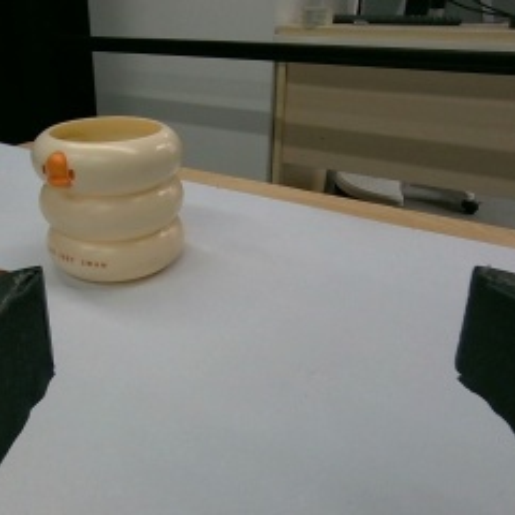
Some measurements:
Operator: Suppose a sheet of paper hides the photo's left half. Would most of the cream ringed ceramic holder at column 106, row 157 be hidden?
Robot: Yes
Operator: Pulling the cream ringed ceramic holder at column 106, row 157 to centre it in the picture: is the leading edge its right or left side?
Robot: Right
